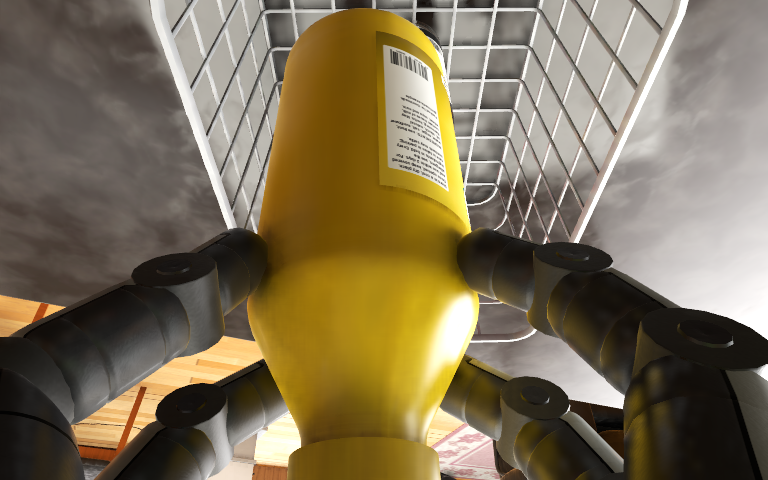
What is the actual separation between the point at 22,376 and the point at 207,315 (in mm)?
35

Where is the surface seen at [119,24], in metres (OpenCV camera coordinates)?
(-0.188, -0.153, 0.359)

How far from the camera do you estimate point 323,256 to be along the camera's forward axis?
0.11 metres

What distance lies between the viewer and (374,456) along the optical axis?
3.84 inches

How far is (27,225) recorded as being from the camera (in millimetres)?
520

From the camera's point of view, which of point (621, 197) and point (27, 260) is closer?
point (621, 197)

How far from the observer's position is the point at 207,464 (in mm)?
112

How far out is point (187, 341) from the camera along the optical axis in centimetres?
9.7

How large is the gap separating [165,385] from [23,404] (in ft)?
10.82

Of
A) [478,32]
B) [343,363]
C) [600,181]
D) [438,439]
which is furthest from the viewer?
[438,439]

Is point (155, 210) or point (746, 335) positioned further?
point (155, 210)

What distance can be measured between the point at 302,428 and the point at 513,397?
0.05m

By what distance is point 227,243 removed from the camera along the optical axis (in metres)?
0.12

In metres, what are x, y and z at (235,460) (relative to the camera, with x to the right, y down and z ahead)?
(-0.917, 1.362, 3.121)

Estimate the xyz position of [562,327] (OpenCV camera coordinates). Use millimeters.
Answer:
(35, 17, 99)

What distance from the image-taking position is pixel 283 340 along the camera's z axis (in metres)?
0.11

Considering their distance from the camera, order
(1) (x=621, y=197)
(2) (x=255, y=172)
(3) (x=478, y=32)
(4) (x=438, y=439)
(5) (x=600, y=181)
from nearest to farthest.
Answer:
(5) (x=600, y=181), (3) (x=478, y=32), (2) (x=255, y=172), (1) (x=621, y=197), (4) (x=438, y=439)

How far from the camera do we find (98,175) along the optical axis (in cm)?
46.9

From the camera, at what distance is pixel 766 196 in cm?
50.7

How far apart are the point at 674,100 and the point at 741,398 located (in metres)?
0.43

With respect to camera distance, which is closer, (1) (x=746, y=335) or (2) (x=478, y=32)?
(1) (x=746, y=335)

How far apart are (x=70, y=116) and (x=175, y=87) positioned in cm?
9.8

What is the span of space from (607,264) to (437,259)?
1.41 inches
